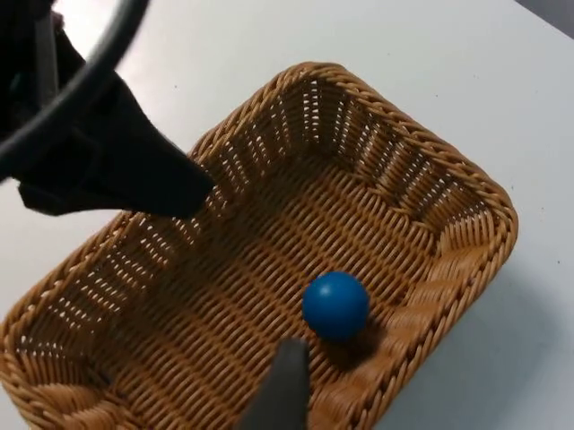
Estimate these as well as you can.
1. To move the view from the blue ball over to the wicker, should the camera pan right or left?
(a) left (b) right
(a) left
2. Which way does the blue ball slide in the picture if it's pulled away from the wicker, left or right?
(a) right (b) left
(a) right
